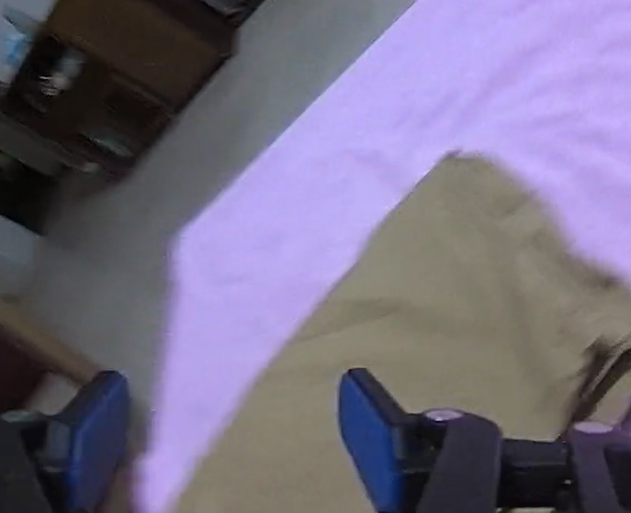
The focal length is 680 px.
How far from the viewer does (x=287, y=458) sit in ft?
1.199

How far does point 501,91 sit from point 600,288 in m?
0.186

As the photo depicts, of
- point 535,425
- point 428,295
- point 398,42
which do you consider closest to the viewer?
point 535,425

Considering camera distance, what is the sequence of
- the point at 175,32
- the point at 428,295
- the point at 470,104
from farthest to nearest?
the point at 175,32
the point at 470,104
the point at 428,295

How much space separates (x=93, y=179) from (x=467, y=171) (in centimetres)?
305.6

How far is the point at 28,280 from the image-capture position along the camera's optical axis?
3.454m

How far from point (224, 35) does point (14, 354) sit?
1.942 m

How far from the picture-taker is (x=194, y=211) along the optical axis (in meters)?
1.915

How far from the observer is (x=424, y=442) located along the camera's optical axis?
96 mm

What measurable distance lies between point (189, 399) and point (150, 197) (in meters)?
1.869

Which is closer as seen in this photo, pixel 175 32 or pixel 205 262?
pixel 205 262

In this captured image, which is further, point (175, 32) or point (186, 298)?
point (175, 32)

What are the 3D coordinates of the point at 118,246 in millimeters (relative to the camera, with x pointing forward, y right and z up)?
(2383, -708, 34)

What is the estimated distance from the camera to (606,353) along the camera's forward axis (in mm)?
253

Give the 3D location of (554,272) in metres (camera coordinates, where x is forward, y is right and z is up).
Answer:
(0.301, 0.110, -0.008)

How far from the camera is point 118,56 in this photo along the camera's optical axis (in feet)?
7.485

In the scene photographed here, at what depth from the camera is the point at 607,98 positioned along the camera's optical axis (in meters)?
0.343

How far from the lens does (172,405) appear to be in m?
0.587

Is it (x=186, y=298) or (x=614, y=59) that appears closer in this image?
(x=614, y=59)

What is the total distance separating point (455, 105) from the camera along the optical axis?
0.456 metres

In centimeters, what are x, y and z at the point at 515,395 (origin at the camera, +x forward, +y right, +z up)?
(28.0, 8.6, -5.9)

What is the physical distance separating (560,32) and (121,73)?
2.195 metres

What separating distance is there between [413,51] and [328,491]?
0.356 metres
